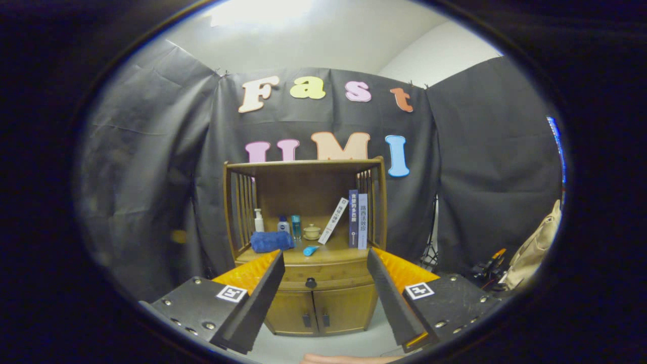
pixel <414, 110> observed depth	1076 mm
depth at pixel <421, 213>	1031 mm
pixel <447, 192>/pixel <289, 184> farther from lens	Pixel <447, 192>
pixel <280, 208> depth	838 mm
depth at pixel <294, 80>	924 mm
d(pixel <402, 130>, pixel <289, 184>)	870 mm
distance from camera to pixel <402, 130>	1023 mm
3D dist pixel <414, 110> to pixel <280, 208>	1294 mm
